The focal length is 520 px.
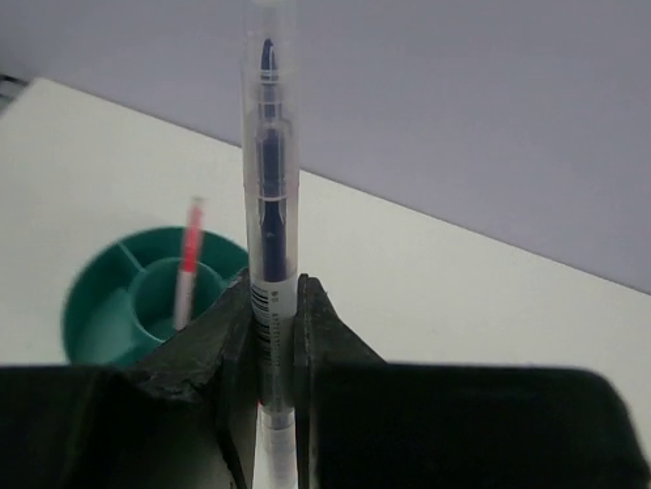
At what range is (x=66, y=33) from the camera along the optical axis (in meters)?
0.511

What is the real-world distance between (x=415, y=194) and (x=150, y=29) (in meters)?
0.326

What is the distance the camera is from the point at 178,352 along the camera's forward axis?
87mm

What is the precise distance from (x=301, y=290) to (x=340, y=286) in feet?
1.276

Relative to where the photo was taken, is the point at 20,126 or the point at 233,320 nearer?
the point at 233,320

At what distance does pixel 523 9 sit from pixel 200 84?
312mm

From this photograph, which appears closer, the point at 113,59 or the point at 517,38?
the point at 517,38

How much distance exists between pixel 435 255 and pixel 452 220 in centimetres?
5.7

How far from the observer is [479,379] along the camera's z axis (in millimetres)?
35

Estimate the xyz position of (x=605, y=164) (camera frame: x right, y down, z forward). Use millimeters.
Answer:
(267, -77, 498)

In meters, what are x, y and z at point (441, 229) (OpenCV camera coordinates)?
(0.132, -0.018, 0.596)

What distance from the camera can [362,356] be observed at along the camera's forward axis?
0.087 metres

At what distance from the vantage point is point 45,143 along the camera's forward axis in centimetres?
51.1

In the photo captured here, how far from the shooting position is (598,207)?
1.777ft

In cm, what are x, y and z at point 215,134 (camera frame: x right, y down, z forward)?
(-12.6, -12.6, 57.6)

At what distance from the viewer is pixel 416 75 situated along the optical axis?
18.39 inches

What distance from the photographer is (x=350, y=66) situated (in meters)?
0.474

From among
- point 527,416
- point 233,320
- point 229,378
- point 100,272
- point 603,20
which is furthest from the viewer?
point 603,20

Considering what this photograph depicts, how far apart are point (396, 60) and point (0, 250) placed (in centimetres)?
39.0

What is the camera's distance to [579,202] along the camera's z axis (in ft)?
1.773

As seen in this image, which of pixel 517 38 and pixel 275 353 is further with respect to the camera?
pixel 517 38

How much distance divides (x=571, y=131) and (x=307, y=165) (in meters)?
0.269

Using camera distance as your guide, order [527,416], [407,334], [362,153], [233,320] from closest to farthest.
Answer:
[527,416]
[233,320]
[407,334]
[362,153]
